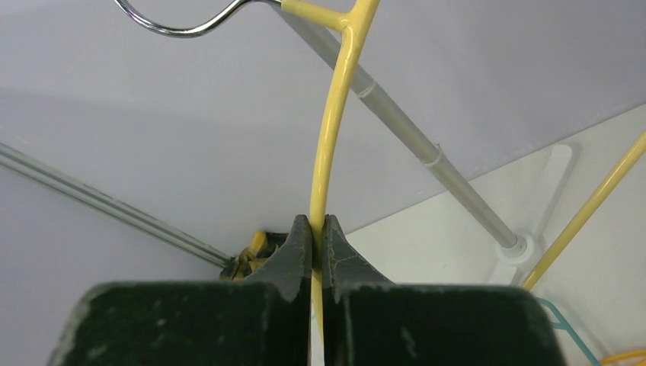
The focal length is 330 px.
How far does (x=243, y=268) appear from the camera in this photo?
824mm

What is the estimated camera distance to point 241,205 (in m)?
0.762

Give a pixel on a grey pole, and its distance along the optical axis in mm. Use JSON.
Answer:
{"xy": [404, 126], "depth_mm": 330}

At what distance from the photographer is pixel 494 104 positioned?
0.511 m

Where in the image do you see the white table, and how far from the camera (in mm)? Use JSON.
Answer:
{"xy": [434, 244], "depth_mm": 607}

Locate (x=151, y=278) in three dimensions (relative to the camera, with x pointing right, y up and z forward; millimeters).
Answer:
(-407, -227, 787)

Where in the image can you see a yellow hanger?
(327, 130)

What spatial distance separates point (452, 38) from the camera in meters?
0.444

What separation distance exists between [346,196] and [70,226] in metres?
0.603

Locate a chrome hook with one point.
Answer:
(183, 33)

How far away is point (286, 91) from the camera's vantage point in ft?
1.738

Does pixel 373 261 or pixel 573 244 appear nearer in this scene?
pixel 573 244

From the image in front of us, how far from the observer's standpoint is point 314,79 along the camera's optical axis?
20.09 inches

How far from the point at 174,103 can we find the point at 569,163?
64.1cm

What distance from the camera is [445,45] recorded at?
45.2cm

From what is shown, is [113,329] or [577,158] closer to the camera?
[113,329]

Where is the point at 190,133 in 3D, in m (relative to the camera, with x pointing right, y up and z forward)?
(-0.244, 0.094, 0.611)

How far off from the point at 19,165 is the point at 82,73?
0.996 feet

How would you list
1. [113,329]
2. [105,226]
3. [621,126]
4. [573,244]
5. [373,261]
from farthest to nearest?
[105,226] > [373,261] > [621,126] > [573,244] > [113,329]

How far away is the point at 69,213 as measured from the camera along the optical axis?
2.353 feet

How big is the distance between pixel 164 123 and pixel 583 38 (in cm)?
65.7
